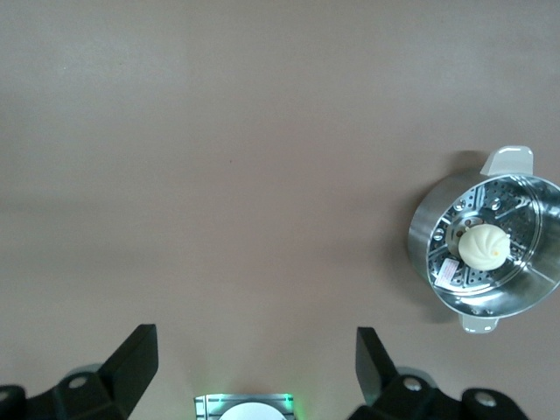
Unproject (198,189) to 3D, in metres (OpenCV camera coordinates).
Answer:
(-0.138, -0.036, 0.556)

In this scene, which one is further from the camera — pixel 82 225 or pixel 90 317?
pixel 90 317

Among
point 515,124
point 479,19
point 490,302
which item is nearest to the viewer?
point 479,19

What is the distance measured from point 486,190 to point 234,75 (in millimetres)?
452

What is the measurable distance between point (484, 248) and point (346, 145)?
0.283m

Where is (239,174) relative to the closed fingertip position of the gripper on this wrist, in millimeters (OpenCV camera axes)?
(-59, -120, 387)

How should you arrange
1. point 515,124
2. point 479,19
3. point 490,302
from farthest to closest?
point 490,302, point 515,124, point 479,19

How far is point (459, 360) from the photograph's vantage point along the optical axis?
67.0 centimetres

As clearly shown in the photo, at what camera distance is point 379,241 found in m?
0.593

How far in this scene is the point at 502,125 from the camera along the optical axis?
1.789 feet

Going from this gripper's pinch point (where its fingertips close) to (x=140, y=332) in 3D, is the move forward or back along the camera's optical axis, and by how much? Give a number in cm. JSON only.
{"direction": "back", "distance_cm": 2.4}

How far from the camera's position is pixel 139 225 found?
569 mm

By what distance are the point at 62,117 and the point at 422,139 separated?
0.567 metres

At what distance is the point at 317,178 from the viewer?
0.558 metres

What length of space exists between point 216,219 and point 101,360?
36.5 cm

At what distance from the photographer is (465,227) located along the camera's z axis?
1.927ft

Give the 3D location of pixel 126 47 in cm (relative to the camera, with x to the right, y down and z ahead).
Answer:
(-22.9, -24.1, 49.3)

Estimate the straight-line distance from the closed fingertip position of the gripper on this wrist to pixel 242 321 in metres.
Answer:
0.490

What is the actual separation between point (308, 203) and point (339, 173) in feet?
0.234

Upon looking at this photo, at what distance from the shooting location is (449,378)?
0.682 meters

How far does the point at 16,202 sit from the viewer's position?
0.551 metres

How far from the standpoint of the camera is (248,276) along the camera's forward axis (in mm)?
603

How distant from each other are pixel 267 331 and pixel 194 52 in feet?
1.613

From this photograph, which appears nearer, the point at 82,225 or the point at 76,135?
the point at 76,135

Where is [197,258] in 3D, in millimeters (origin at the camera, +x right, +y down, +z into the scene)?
(-148, 82, 590)

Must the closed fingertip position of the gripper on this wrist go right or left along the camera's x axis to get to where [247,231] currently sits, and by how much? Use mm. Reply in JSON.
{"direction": "left", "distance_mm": 49}
